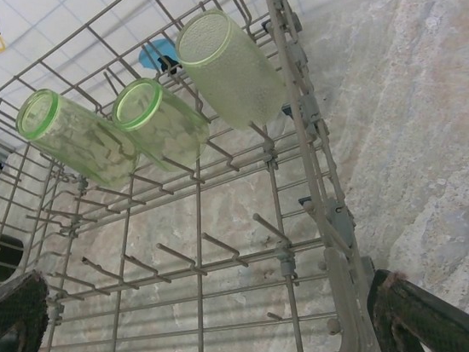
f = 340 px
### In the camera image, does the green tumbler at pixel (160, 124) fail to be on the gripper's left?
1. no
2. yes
1

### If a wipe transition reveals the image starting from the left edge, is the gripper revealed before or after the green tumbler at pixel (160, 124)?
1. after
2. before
1

